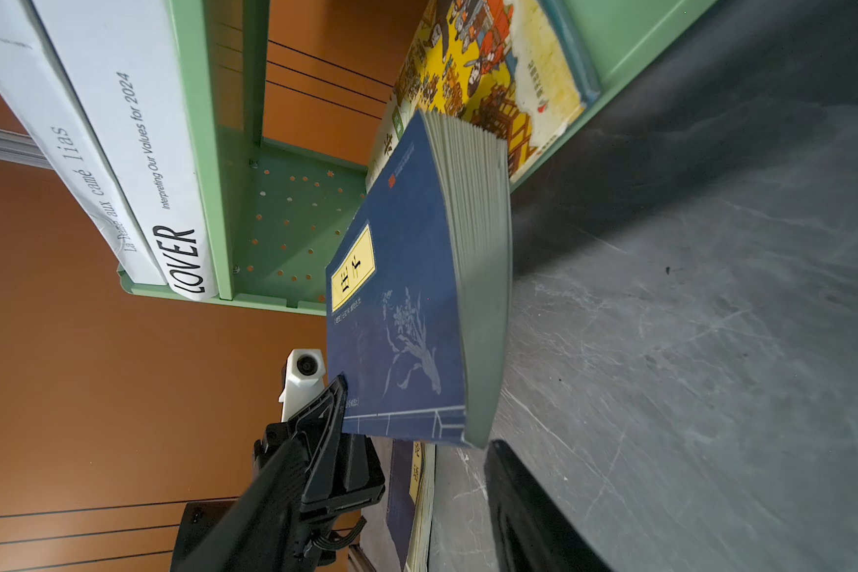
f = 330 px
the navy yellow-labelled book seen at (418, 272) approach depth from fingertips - 7.2 centimeters
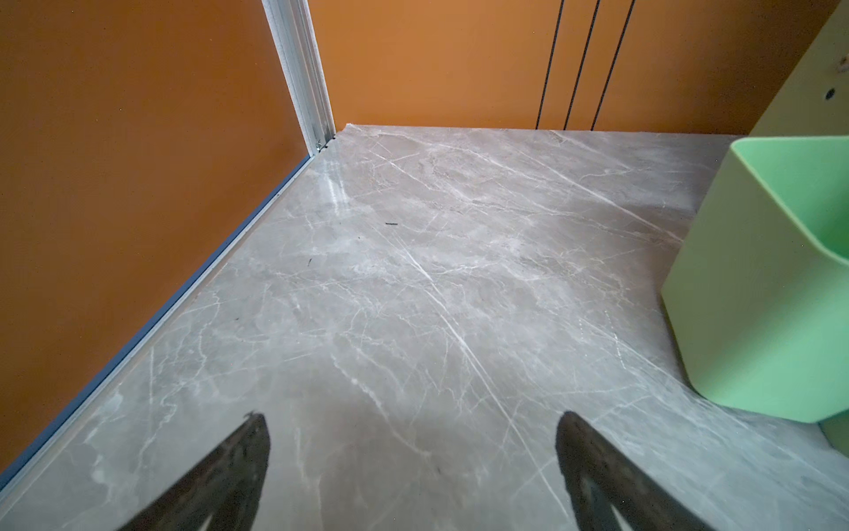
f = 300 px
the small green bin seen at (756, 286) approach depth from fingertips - 4.2 centimeters
